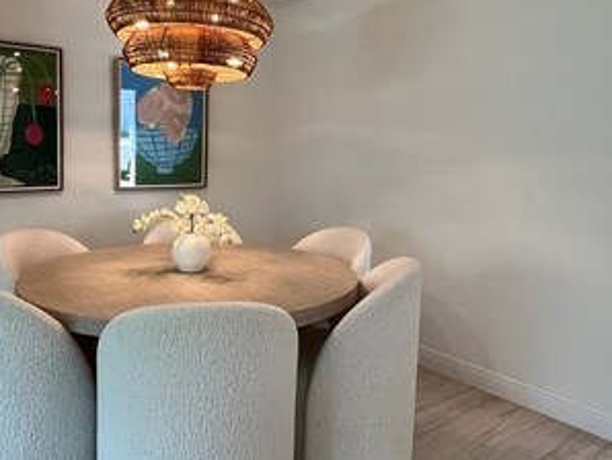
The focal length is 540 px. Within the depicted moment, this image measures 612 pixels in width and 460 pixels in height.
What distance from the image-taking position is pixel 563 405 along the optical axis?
9.48ft

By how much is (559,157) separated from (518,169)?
0.22 metres

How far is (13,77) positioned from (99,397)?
233 cm

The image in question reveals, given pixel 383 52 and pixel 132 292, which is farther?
pixel 383 52

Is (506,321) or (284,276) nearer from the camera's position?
(284,276)

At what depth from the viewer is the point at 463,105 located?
3.14 meters

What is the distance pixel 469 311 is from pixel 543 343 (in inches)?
17.2

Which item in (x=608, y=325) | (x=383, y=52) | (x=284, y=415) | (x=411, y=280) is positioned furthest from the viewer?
(x=383, y=52)

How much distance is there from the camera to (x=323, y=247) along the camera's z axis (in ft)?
10.2

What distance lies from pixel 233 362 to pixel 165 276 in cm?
90

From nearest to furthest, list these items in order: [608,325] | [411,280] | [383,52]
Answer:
1. [411,280]
2. [608,325]
3. [383,52]

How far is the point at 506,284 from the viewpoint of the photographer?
3.06m

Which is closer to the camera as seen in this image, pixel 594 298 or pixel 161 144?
pixel 594 298

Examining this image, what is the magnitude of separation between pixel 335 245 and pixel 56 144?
187cm

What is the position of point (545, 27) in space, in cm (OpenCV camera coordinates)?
(121, -104, 275)

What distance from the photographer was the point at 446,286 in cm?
335

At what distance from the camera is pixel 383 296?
78.1 inches

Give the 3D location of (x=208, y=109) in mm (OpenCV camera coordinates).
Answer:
(-763, -939, 4041)

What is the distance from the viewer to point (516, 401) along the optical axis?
3080mm

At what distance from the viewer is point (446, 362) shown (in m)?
3.43

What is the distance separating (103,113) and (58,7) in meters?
0.72

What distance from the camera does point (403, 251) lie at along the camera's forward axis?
359 centimetres

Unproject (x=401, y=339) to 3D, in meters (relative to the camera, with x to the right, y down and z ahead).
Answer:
(0.35, 0.40, 2.08)
